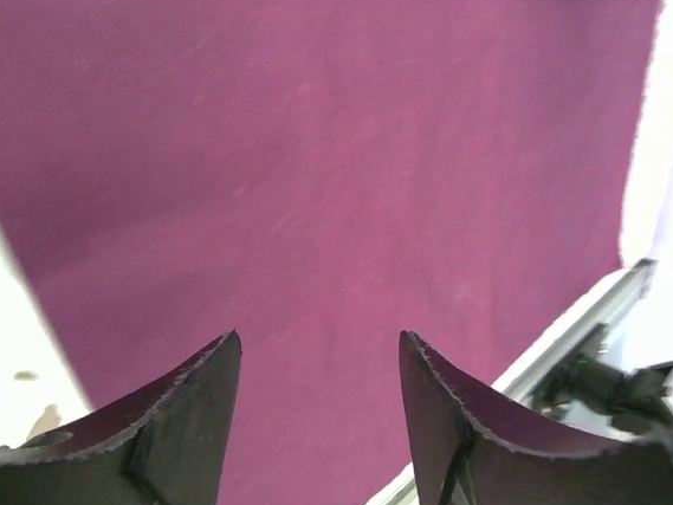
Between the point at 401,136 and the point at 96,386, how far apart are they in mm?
206

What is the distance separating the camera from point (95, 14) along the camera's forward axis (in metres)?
0.159

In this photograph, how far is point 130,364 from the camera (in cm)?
20.5

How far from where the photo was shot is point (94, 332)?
19.0 cm

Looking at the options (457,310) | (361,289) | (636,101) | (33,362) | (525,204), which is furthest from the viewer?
(636,101)

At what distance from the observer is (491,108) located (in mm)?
328

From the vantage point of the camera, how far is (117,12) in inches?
6.44

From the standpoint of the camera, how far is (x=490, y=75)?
317 mm

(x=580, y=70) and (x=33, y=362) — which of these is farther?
(x=580, y=70)

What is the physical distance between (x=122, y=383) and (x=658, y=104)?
673 millimetres

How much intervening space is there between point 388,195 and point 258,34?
12.2 centimetres

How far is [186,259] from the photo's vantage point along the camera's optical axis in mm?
208

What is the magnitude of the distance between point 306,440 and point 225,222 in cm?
16.4

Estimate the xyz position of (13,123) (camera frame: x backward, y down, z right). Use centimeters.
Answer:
(-15.3, -4.3, -10.7)

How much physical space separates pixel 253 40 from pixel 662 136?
0.659 meters

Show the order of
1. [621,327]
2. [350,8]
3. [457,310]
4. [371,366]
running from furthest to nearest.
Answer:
[621,327], [457,310], [371,366], [350,8]

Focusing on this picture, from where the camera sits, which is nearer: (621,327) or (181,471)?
(181,471)

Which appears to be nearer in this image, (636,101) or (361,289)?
(361,289)

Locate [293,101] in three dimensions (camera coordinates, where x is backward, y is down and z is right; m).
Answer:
(-0.220, -0.072, -0.020)

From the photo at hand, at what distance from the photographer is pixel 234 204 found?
21.6cm

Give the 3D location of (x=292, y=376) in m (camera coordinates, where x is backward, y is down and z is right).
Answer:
(-0.274, 0.074, -0.026)

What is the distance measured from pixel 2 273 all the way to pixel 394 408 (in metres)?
0.279

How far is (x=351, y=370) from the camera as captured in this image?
0.310 m
